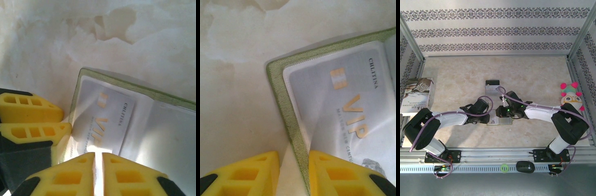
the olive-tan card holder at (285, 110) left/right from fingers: 0.4 cm left.
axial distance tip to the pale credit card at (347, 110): 1.9 cm.
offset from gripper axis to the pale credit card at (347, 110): 3.4 cm right and 2.1 cm up.
